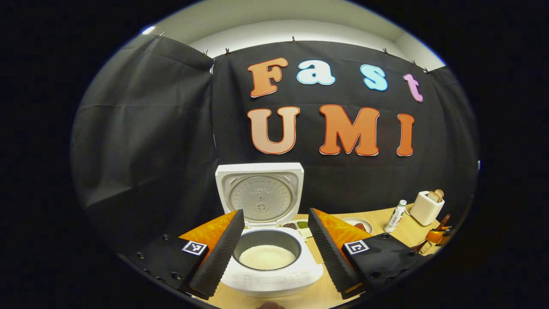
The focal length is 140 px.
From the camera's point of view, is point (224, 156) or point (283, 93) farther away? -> point (224, 156)
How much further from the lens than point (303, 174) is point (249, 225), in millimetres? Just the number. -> 59
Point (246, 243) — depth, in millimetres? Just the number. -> 367
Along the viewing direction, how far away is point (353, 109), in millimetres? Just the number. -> 623
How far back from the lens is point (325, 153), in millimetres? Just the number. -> 714
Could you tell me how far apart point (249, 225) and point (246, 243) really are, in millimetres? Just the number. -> 78
